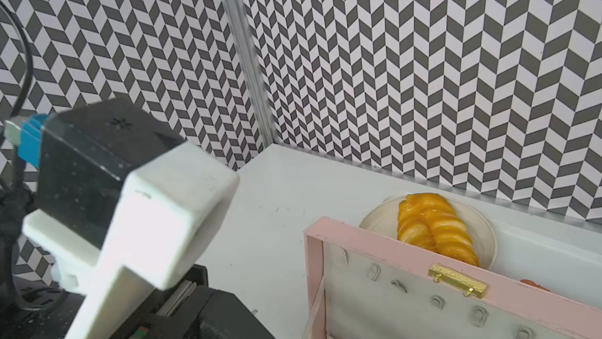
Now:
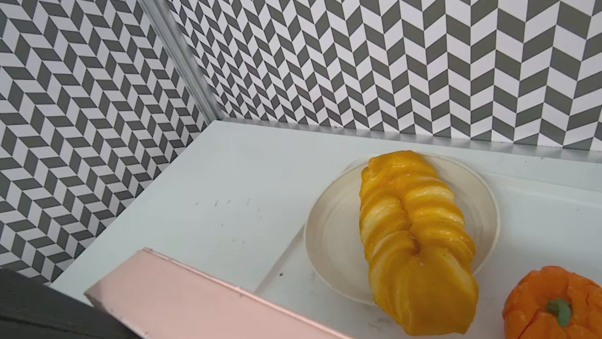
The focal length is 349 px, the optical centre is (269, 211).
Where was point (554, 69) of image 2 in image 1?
[545, 155]
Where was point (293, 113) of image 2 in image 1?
[341, 149]
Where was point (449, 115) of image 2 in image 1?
[466, 173]
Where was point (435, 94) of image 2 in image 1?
[459, 157]
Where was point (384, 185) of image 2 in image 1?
[416, 215]
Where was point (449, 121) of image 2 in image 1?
[466, 177]
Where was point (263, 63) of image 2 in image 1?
[326, 108]
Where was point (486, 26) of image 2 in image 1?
[502, 118]
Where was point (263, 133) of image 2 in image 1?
[314, 162]
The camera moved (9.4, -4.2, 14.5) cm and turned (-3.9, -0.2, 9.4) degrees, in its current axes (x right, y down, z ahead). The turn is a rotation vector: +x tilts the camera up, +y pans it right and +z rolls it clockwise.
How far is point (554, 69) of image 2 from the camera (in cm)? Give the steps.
Match in image 1: (545, 155)
Lens distortion: small, but non-square pixels can throw off triangulation
Estimated depth ≈ 33.7 cm
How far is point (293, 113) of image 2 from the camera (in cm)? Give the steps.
Match in image 1: (341, 149)
Lens distortion: small, but non-square pixels can throw off triangulation
Estimated depth ≈ 61.6 cm
